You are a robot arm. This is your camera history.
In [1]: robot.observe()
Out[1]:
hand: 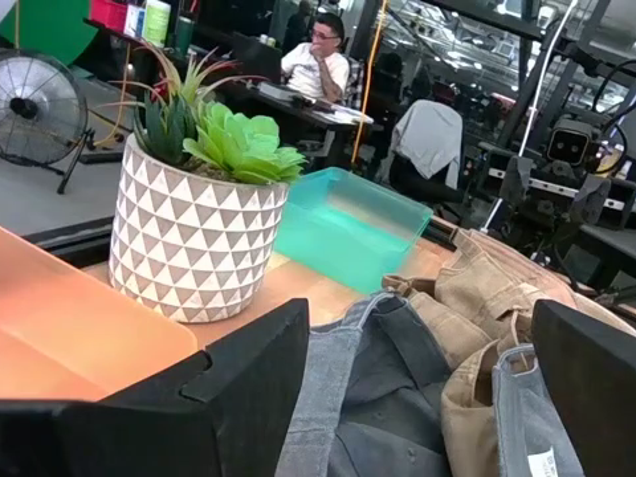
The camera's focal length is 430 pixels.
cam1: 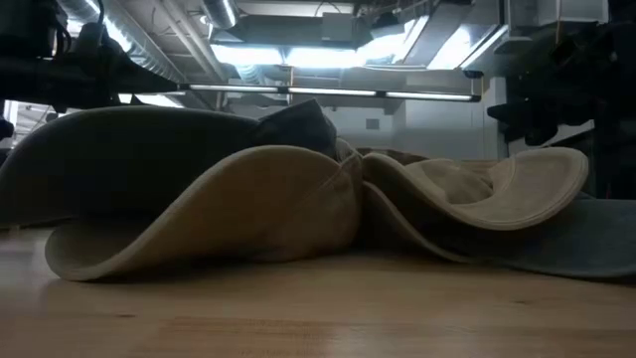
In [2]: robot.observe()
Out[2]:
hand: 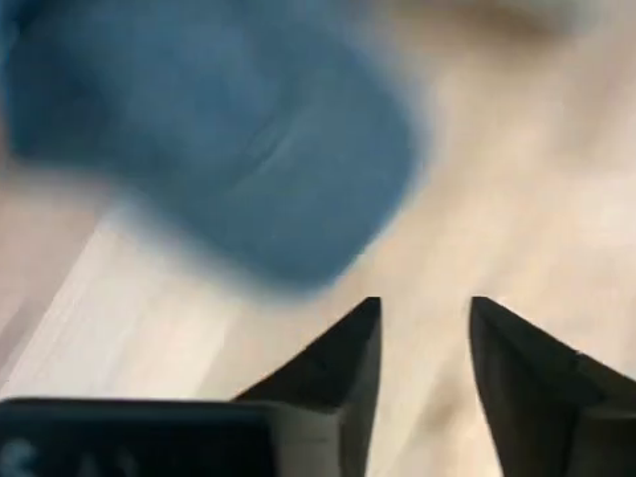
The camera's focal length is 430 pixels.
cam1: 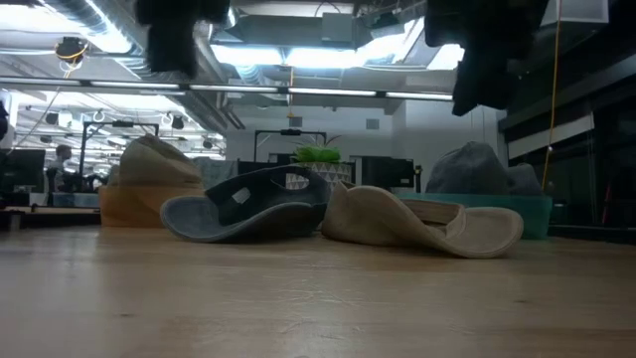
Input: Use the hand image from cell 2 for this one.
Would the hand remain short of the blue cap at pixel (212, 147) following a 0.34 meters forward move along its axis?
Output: Nope.
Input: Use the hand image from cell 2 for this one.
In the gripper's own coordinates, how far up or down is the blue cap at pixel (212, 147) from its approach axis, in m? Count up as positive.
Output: 0.022
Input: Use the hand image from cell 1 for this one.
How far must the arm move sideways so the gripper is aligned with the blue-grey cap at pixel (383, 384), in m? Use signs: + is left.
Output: 0.003
